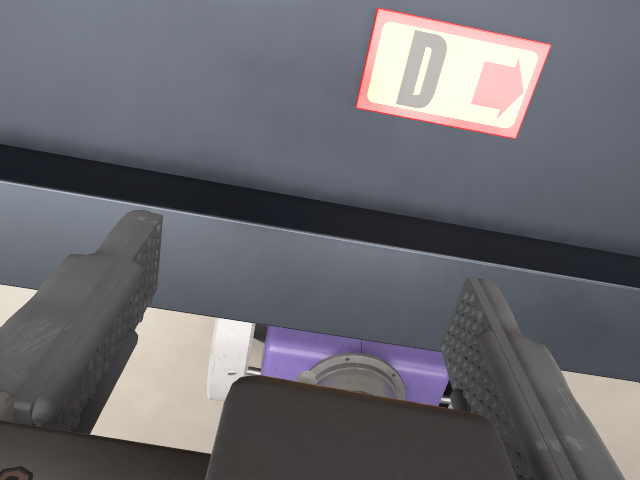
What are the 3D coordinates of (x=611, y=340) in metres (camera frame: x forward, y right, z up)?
(0.312, 0.185, -0.064)

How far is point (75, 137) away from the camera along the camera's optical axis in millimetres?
303

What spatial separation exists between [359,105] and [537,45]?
0.339ft

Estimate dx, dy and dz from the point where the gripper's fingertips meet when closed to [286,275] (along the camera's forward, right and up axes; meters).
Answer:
(0.132, -0.017, -0.007)

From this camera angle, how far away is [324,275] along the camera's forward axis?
290 millimetres

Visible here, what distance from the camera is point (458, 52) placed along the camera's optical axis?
276 mm

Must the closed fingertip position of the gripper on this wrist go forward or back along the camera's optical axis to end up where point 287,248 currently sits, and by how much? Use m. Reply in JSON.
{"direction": "forward", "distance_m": 0.124}

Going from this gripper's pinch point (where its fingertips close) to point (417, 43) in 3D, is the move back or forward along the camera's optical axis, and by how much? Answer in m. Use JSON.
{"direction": "forward", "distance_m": 0.116}

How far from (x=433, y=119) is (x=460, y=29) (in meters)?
0.050

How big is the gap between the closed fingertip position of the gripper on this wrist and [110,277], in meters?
0.063

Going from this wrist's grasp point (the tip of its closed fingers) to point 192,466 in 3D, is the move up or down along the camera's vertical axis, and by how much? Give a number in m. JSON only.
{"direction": "down", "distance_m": 0.017}

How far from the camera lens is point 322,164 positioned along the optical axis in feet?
1.019

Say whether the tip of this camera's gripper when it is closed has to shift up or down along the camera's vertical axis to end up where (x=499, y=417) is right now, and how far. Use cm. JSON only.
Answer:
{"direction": "down", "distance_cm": 2.9}

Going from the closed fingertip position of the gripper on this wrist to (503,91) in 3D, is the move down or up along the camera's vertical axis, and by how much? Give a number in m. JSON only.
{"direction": "up", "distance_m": 0.100}

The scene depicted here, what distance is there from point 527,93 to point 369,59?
0.095 metres

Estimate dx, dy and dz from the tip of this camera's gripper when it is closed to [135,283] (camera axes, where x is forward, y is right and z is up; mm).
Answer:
(-38, -42, 3)

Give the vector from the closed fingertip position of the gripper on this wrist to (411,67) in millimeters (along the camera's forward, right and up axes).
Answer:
(122, 55, 112)

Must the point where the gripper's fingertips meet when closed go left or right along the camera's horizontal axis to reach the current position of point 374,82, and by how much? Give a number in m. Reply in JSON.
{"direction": "right", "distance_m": 0.035}

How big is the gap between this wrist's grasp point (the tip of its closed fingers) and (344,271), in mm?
132

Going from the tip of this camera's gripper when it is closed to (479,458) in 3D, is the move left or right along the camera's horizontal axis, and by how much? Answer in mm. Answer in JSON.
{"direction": "right", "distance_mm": 20}
